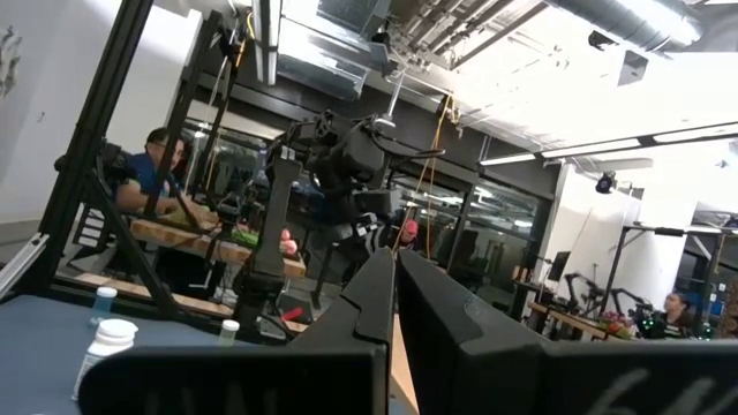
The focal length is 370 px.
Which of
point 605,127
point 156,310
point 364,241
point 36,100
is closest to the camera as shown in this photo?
point 364,241

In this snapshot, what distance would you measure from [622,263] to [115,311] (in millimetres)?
4734

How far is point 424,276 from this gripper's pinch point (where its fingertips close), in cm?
2.3

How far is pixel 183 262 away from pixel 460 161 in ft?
11.996

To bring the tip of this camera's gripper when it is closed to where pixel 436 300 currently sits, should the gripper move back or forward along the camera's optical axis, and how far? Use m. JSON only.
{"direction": "back", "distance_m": 0.035}

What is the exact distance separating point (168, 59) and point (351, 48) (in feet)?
5.746

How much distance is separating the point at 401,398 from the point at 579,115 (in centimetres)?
410.9

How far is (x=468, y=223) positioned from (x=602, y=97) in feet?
6.542

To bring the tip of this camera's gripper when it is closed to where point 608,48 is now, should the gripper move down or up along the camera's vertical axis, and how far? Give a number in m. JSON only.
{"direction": "up", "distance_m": 1.163}

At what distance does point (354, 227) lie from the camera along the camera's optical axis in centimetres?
56.8

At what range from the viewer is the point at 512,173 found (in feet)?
15.919

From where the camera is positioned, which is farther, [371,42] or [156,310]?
[371,42]

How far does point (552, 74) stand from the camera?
3.317 m

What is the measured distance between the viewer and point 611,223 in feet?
14.892

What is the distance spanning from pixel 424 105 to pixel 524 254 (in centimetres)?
227.7

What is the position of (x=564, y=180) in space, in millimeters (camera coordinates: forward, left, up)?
(4751, -2510, 310)

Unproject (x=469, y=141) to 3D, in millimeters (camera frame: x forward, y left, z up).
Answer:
(4699, -1290, 794)

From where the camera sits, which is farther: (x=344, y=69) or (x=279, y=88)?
(x=279, y=88)

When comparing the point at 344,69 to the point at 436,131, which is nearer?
the point at 344,69

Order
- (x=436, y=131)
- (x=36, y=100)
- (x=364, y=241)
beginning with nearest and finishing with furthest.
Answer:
(x=364, y=241) < (x=36, y=100) < (x=436, y=131)

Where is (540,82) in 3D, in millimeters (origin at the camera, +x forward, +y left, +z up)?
(3486, -1618, 1139)

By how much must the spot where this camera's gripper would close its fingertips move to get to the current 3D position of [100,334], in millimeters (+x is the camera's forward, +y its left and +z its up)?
(336, 327, -137)

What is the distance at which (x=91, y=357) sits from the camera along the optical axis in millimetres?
436

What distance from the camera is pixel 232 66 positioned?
358.9 centimetres

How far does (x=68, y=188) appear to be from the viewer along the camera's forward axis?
0.665 m

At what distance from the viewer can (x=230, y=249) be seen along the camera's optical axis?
5.647 feet

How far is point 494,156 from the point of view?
15.679 feet
